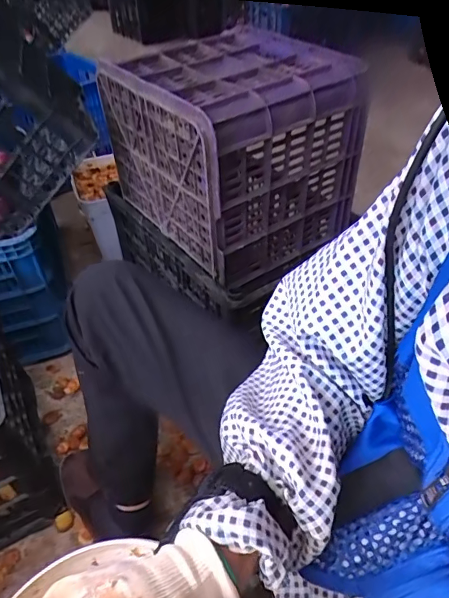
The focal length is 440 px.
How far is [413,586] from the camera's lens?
27.6 cm

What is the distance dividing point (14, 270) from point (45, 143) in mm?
235

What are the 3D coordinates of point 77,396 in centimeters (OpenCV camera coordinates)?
(-30.2, 20.1, 90.3)

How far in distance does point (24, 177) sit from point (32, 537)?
60.5 cm

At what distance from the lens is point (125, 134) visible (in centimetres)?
80.1

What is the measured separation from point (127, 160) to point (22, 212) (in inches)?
8.48

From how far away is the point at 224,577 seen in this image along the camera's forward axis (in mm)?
247

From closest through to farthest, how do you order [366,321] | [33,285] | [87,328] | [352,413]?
[366,321]
[352,413]
[87,328]
[33,285]

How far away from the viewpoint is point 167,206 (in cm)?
77.3

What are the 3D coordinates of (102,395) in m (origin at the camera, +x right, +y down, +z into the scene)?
(-0.150, 0.119, 0.538)

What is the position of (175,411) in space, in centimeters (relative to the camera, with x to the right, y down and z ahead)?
(-6.2, 14.2, 55.1)

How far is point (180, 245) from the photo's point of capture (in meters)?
0.804

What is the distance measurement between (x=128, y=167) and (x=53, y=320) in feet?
1.152

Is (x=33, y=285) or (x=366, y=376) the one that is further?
(x=33, y=285)

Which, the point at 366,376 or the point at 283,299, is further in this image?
the point at 283,299

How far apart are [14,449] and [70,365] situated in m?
0.358

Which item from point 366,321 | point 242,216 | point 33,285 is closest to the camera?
point 366,321

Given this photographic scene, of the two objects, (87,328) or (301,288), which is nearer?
(301,288)

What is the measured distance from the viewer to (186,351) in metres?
0.560

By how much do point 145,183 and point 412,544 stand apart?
692 millimetres

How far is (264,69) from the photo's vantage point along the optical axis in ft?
2.339

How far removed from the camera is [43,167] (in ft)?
2.556

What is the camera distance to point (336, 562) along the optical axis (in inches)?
12.53
